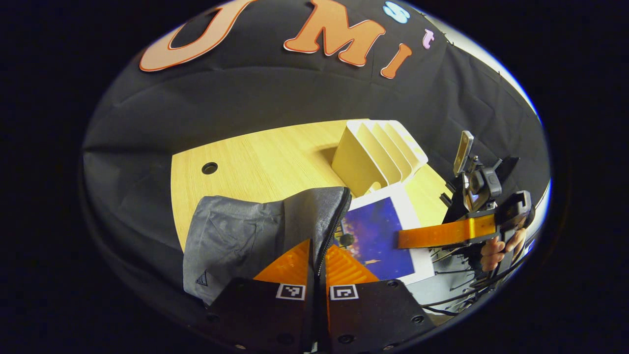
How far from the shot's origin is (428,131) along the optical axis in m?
0.929

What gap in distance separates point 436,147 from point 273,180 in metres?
1.313

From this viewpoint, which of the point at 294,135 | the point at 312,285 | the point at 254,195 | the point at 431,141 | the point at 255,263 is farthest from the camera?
the point at 431,141

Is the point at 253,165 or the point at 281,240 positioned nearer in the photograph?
the point at 281,240

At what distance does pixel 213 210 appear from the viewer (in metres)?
0.310

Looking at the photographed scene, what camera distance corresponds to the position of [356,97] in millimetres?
686

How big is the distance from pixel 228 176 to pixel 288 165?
200mm

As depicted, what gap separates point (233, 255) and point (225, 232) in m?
0.061

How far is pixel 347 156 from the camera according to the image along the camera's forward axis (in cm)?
47.8

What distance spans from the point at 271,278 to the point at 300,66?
23.29 inches

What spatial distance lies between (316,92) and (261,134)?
304mm

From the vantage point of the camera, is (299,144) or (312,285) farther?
(299,144)

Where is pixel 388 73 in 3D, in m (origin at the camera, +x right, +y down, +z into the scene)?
(0.404, -0.647, 0.584)

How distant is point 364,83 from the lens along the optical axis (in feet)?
1.966

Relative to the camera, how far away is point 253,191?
422mm

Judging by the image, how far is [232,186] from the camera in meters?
0.414

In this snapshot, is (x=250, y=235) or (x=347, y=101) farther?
(x=347, y=101)

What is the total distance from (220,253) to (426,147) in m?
1.445

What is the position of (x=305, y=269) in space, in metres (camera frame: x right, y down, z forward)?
(-0.005, 0.065, 0.086)

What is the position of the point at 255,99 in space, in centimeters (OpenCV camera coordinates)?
(-19.8, -31.6, 45.0)

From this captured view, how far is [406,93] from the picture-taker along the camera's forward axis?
82.7 cm

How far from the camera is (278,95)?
486 millimetres

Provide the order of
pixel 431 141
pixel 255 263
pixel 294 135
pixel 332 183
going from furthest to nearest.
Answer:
pixel 431 141, pixel 294 135, pixel 332 183, pixel 255 263
